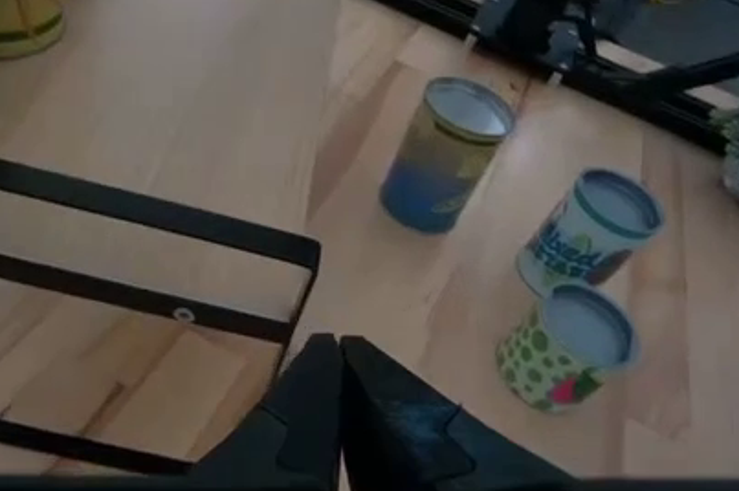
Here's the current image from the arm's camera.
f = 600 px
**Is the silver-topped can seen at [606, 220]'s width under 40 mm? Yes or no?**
No

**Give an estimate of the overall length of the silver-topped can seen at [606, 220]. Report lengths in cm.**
Estimated 10.5 cm.

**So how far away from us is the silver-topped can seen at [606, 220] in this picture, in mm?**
Somewhere near 392 mm.

